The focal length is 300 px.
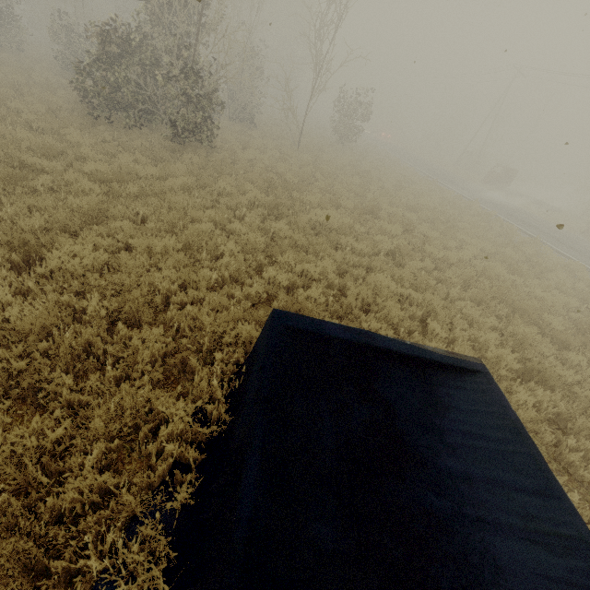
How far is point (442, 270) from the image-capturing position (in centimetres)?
979

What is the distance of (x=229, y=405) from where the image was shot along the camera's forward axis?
365cm

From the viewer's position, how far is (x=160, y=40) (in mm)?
11172

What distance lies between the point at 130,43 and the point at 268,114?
70.2ft

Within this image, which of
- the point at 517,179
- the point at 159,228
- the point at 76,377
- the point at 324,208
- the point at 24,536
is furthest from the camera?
the point at 517,179

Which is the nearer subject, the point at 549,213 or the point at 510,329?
the point at 510,329

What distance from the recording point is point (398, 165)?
85.1ft

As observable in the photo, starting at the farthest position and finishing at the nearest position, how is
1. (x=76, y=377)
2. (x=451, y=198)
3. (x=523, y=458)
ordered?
(x=451, y=198) → (x=76, y=377) → (x=523, y=458)

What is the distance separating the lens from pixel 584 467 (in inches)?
187

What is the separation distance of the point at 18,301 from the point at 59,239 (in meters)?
1.26

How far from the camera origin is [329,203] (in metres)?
11.8

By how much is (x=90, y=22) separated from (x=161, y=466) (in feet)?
49.6

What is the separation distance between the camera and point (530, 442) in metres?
2.96

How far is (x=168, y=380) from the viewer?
4.16 meters

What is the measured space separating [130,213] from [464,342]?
323 inches

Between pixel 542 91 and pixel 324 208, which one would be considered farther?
pixel 542 91

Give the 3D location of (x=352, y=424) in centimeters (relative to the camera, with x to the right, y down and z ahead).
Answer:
(59, 132, 302)

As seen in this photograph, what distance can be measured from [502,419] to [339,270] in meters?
5.33

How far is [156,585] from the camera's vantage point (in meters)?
2.31

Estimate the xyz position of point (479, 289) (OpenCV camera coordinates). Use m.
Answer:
(5.41, -0.15, 8.63)

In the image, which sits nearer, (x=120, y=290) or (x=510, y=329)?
(x=120, y=290)
